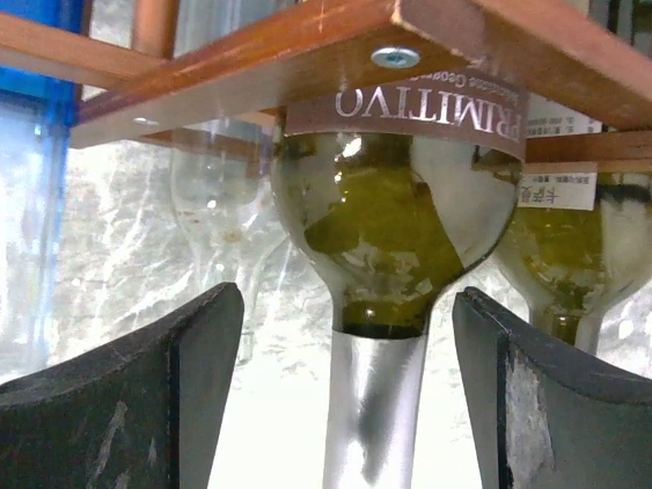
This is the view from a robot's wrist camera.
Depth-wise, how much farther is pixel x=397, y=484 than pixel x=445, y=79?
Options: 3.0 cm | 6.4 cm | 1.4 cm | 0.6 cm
3.0 cm
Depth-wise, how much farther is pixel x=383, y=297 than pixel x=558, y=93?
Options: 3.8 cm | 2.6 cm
2.6 cm
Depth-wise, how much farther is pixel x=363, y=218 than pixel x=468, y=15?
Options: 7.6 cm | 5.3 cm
5.3 cm
